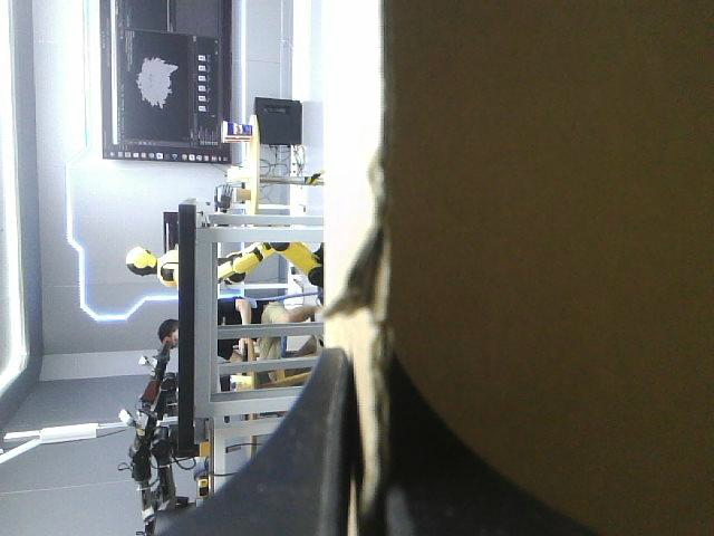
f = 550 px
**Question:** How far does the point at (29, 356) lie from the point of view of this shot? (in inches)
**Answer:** 176.2in

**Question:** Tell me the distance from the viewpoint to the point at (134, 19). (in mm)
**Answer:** 4534mm

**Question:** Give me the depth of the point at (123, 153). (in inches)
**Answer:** 184.9in

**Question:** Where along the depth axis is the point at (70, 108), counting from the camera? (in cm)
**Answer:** 452.7cm

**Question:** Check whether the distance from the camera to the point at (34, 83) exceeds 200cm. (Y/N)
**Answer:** Y

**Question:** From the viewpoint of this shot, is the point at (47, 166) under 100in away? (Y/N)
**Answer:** N

